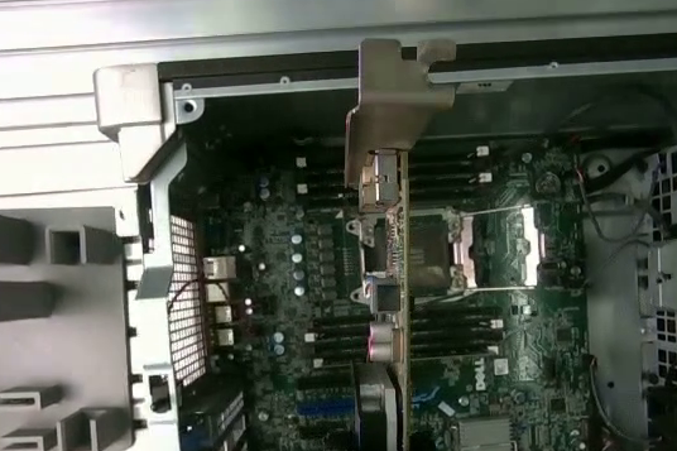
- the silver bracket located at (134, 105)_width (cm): 3.8
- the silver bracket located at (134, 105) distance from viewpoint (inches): 9.8
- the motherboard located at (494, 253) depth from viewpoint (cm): 40.5
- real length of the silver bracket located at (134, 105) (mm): 57
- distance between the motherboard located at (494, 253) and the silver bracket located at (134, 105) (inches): 11.0
